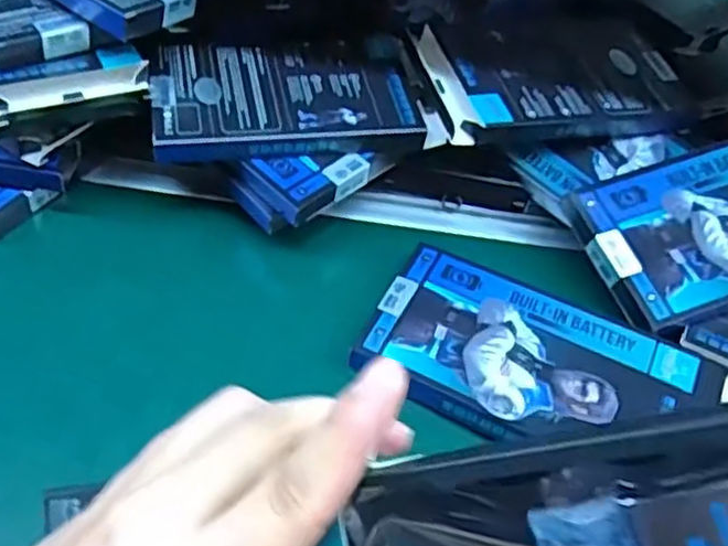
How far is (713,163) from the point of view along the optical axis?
1.619 ft

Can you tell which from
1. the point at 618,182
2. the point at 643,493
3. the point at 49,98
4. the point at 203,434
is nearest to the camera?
the point at 643,493

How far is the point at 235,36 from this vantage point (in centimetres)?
49.1

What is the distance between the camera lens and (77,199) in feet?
1.58

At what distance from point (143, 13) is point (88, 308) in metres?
0.18

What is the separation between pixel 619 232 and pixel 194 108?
26.2cm

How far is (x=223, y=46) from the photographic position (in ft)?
1.58

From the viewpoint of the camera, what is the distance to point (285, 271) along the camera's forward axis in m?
0.49

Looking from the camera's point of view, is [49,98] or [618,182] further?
[618,182]

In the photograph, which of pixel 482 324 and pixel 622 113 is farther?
pixel 622 113

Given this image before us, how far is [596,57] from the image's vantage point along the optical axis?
52.0 cm

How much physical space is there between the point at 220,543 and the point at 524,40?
1.402 ft

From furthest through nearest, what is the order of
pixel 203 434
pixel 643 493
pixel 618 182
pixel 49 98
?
pixel 618 182
pixel 49 98
pixel 203 434
pixel 643 493

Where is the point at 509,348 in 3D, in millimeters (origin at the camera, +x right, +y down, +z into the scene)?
(78, 41, 422)

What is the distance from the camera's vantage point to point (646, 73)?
52.1 centimetres

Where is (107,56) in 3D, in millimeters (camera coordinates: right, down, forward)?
(-154, -130, 434)

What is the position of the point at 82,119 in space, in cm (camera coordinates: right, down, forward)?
(-17.4, -9.5, 44.6)

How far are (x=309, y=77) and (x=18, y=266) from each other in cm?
21.6

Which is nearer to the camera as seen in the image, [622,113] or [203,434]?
[203,434]

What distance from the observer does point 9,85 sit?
1.323 feet

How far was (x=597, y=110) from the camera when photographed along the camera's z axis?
0.49 metres

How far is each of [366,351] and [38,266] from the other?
8.26 inches

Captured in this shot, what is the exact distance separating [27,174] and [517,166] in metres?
0.31
